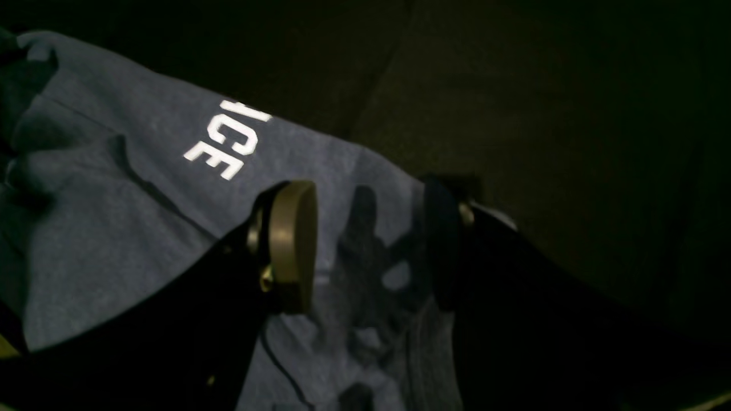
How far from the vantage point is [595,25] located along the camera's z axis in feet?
0.757

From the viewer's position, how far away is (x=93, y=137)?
221 millimetres

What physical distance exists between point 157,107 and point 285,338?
0.183m

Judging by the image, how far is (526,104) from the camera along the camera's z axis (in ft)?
0.728

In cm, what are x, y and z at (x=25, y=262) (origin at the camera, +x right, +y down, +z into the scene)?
(-23.1, 3.9, 20.8)

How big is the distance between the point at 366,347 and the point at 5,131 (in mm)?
296

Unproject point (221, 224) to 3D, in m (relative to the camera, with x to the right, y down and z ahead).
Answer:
(-0.097, 0.012, 0.209)

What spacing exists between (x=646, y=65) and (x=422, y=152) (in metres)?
0.179

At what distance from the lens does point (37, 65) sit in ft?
0.753

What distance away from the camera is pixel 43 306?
0.618 ft

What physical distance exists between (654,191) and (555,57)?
0.381 ft

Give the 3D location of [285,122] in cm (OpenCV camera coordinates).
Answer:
(-5.6, -5.8, 21.8)

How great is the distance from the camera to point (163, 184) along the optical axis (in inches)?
8.47

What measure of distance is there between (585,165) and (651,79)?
8.6cm

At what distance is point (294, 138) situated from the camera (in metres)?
0.216

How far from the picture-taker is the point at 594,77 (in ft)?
0.738

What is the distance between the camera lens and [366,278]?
180 mm

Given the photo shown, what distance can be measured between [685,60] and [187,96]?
0.366 m
